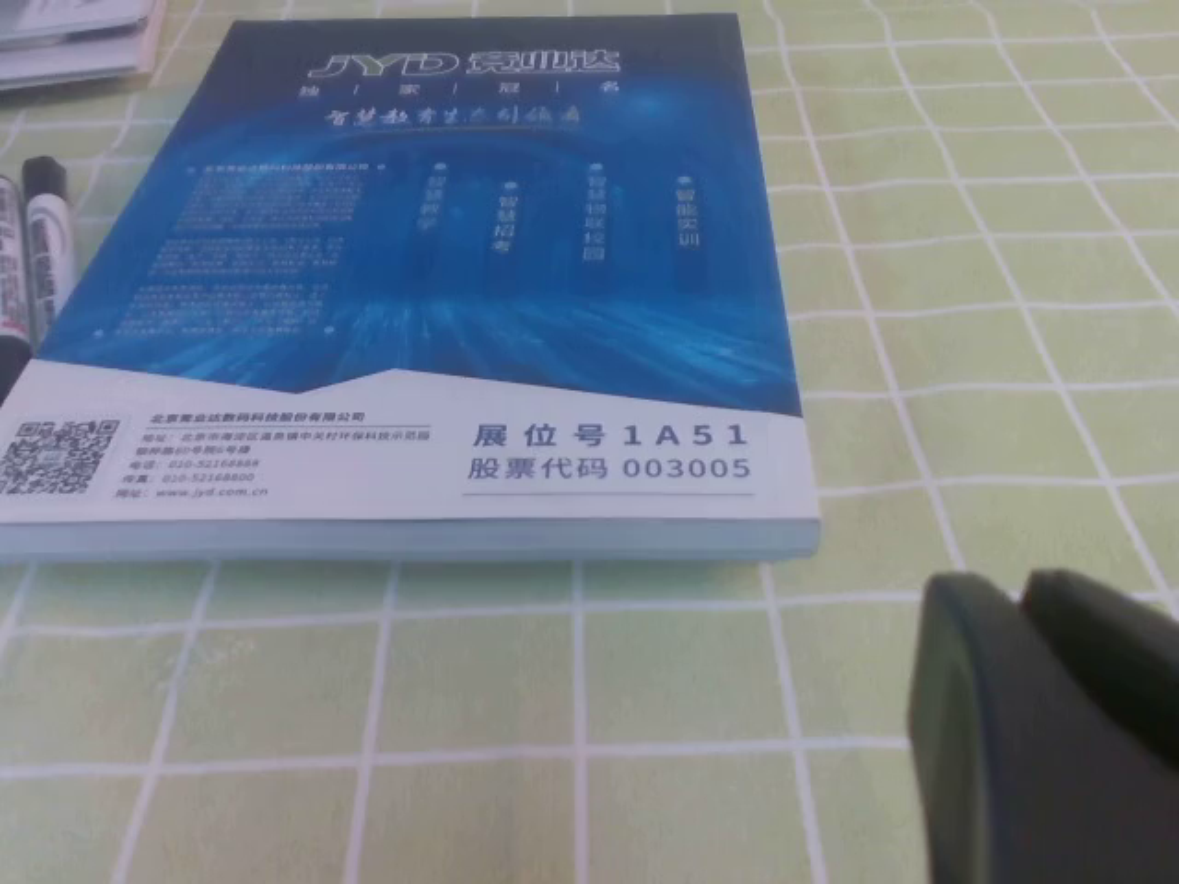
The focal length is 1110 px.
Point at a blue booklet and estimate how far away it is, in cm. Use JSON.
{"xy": [431, 295], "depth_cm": 31.9}
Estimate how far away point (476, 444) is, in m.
0.274
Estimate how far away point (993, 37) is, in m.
0.491
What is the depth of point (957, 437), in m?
0.310
